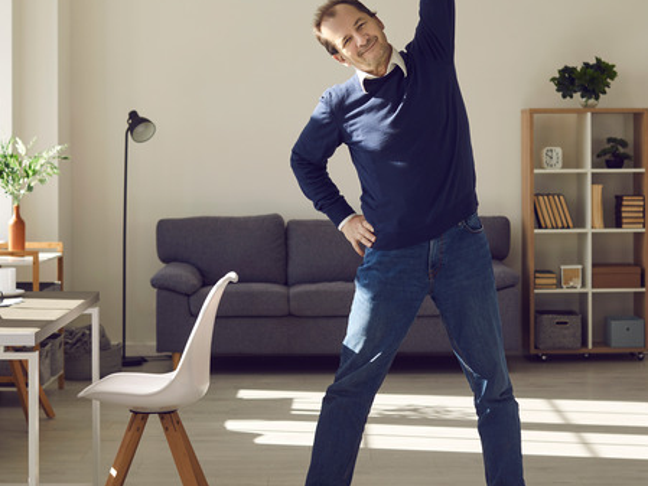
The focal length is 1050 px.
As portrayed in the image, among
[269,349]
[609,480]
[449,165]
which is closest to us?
[449,165]

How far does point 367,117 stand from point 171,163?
396cm

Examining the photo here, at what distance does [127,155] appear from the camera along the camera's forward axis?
680cm

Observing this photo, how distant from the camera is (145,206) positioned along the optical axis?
6.86 m

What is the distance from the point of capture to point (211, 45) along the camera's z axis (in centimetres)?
683

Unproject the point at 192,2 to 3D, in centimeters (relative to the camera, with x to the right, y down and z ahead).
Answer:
(-86, -157, 682)

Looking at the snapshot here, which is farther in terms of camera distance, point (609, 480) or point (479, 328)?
point (609, 480)

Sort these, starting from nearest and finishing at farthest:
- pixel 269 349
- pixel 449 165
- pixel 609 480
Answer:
pixel 449 165
pixel 609 480
pixel 269 349

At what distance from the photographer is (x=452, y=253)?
3063 mm

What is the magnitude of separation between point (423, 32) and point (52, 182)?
13.0ft

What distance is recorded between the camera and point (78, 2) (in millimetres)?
6813

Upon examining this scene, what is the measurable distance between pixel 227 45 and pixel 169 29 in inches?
15.4

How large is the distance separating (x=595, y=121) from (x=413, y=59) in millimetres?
4078

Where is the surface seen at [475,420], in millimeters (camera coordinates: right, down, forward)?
(699, 818, 4823)

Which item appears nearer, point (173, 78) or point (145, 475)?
point (145, 475)

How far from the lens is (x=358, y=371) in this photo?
121 inches

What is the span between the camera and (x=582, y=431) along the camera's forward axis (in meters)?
4.60

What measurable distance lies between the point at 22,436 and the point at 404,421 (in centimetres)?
169

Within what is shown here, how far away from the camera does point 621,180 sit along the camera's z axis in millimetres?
6809

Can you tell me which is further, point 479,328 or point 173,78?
point 173,78

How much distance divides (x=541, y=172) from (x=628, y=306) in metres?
1.11

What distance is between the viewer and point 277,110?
6.84m

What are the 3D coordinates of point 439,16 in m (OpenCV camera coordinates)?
(0.33, -0.66, 3.01)
